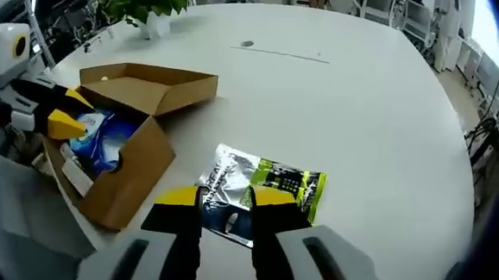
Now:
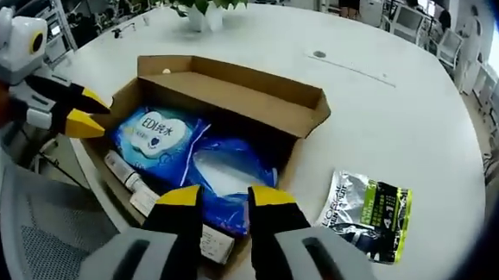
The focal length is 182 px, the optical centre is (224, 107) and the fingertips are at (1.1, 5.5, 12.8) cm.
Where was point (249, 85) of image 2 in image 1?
[162, 81]
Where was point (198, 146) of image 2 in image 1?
[104, 131]
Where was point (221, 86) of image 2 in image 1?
[138, 85]
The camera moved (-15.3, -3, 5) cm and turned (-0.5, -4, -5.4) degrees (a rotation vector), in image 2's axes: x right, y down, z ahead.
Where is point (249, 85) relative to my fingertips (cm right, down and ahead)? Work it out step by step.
In image 1: (162, 81)
Lens distortion: small
Without the rotation = (162, 81) rotated by (0.5, 4, 5.4) degrees = (178, 75)
Shift in x = 178 - 249 = -71 px
Pixels from centre = 178 - 224 = -46 px
Depth = (focal length × move right - pixels from centre × move ahead) / shift = (182 × (-15.3) - (-46) × 5) / (-71) = (-2784.6 - (-230)) / (-71) = -2554.6 / (-71) = 36.0 cm
Right of the camera ≈ 5.1 cm
Down from the camera ≈ -4.3 cm
From the fingertips = (right, down, depth) - fingertips = (5.1, -4.3, 36.0) - (1.1, 5.5, 12.8) = (4.0, -9.8, 23.2) cm
Between the fingers? no
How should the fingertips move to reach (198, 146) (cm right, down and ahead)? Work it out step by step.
In image 1: (104, 131)
Lens distortion: too large to triangulate
Depth ≈ 22.9 cm
Right of the camera ≈ -3.4 cm
Down from the camera ≈ 5.0 cm
From the fingertips = (right, down, depth) - fingertips = (-3.4, 5.0, 22.9) - (1.1, 5.5, 12.8) = (-4.5, -0.5, 10.1) cm
Between the fingers? no
